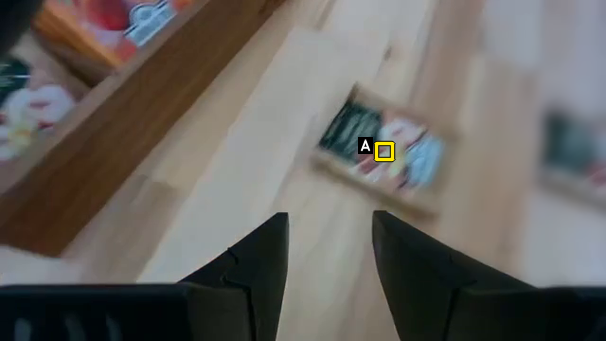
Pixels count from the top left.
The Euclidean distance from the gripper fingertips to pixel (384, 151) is 3.5 in.
